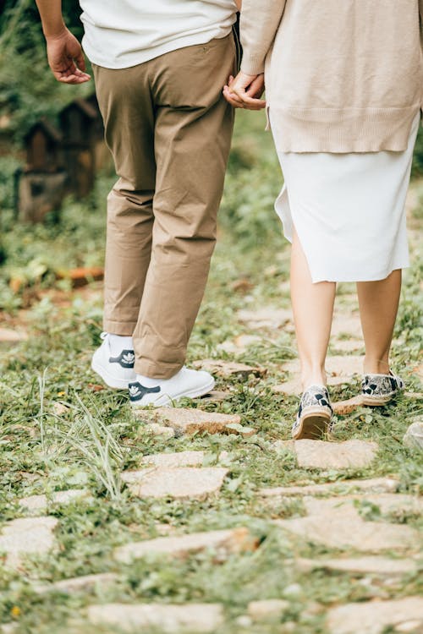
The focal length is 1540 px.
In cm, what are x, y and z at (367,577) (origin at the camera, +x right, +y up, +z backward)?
(29, -48, -284)

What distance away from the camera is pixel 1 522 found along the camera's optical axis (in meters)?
3.59

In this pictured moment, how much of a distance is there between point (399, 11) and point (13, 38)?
267 inches

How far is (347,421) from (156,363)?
69cm

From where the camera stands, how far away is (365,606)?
2.68m

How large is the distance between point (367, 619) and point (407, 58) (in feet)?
6.16

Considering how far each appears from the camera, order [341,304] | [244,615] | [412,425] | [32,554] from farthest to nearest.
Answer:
[341,304] → [412,425] → [32,554] → [244,615]

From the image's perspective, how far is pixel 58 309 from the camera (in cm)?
774

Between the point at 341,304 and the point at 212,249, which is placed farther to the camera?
the point at 341,304

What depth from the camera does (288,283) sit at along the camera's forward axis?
8.23m

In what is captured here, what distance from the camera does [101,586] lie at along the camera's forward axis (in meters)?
2.87

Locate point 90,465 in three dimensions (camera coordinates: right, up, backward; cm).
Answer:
(-31, -37, -388)

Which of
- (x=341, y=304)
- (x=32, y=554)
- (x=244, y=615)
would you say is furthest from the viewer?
(x=341, y=304)

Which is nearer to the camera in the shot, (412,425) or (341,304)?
(412,425)

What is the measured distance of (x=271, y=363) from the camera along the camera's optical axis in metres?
5.94

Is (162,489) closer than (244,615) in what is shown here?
No

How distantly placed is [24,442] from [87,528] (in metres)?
1.17

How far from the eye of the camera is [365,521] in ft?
10.6

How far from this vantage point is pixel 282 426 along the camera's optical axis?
464 centimetres

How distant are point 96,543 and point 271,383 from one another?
223 centimetres

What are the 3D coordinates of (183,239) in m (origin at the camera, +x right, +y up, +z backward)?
(-0.09, 0.24, -4.81)

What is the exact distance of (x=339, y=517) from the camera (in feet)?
10.7

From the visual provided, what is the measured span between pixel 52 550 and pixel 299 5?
1599 mm
